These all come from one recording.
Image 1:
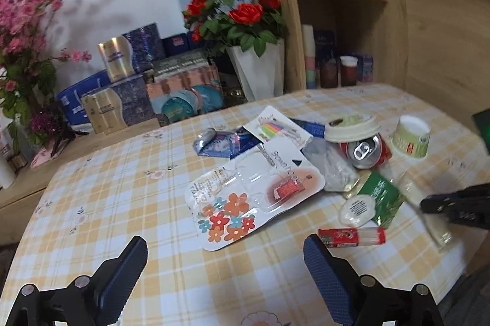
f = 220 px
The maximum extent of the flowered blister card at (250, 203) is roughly 16.4 centimeters.
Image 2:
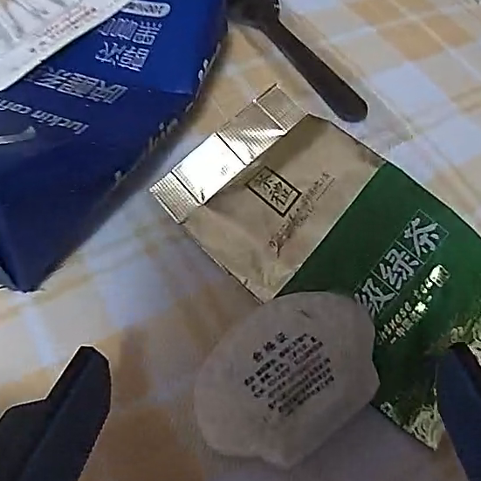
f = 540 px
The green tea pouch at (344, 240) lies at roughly 14.8 centimeters from the camera.
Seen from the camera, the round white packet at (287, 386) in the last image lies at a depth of 12.5 centimeters.
